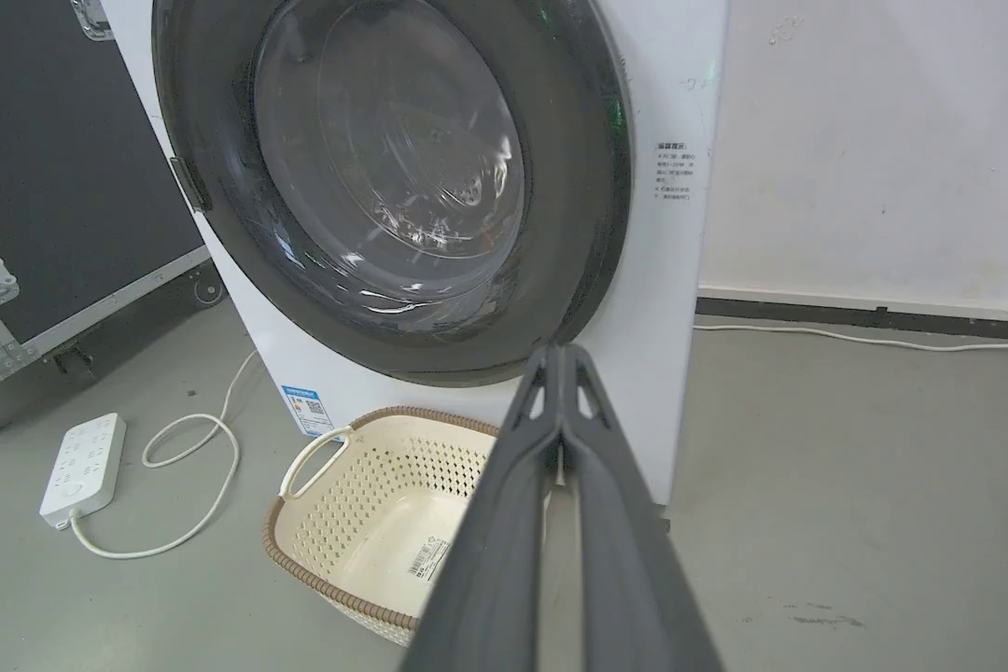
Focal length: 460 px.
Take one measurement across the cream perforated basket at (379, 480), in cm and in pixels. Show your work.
Physical size ~ 25.4 cm
Edges: (329, 601), (410, 408)
Size in pixels = sqrt((410 - 329)**2 + (601 - 408)**2) = 209 px
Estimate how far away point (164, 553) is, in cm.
64.4
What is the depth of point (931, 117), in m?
0.736
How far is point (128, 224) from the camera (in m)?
1.014
